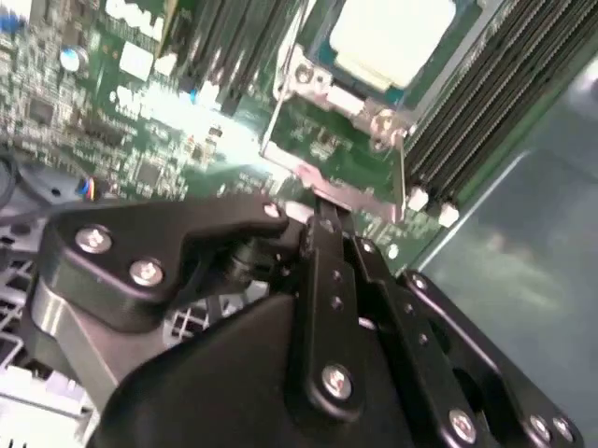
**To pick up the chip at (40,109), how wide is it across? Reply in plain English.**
Approximately 1.1 centimetres.

